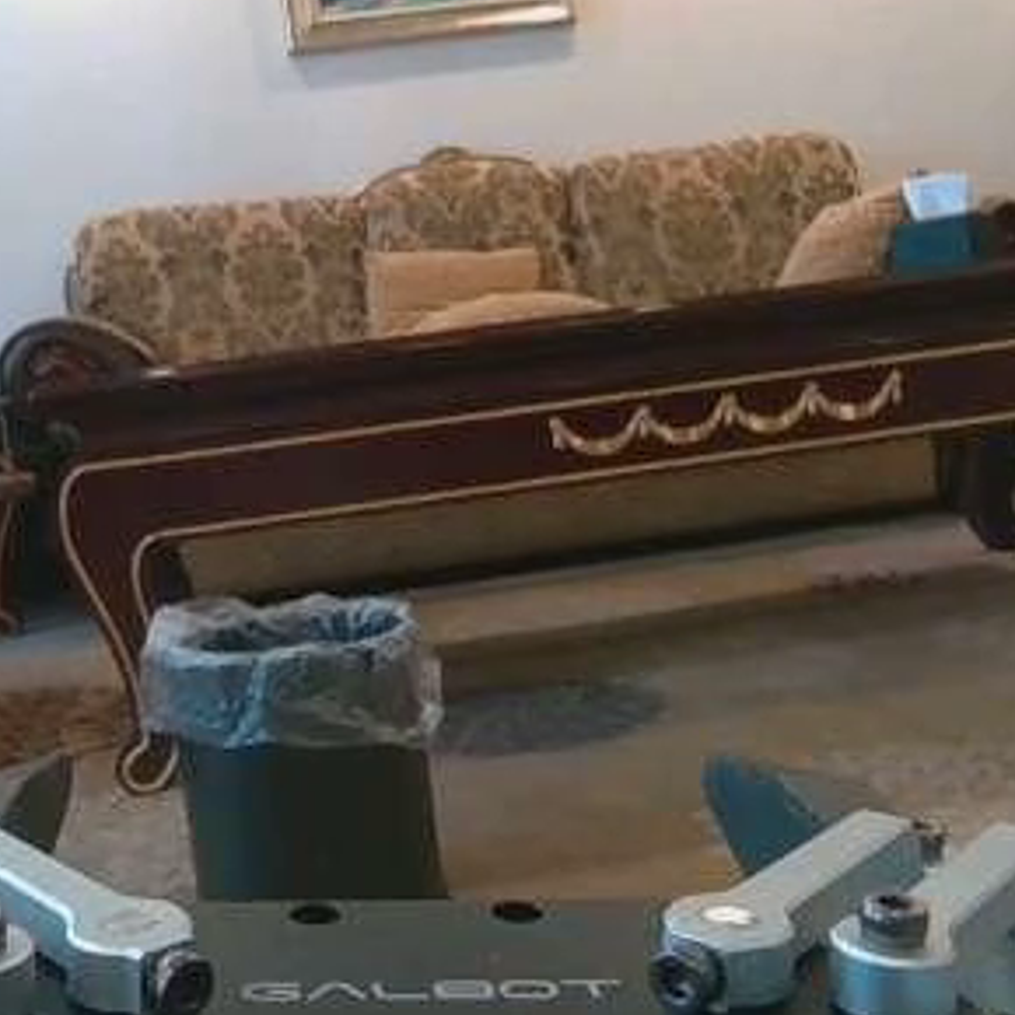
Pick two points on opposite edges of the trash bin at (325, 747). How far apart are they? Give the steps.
Actual size ≈ 20.5 cm
Opposite edges: (181, 750), (426, 746)
Size in the image = sqrt((426 - 181)^2 + (750 - 746)^2) = 245 px
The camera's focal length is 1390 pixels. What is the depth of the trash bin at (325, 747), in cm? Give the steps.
Depth = focal length * actual size / size in the image = 1390 * 20.5 / 245 = 116.3 cm
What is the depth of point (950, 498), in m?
3.020
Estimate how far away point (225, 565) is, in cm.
284.4
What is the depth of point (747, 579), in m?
2.554
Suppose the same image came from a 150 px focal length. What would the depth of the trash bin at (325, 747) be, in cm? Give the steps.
Depth = focal length * actual size / size in the image = 150 * 20.5 / 245 = 12.6 cm
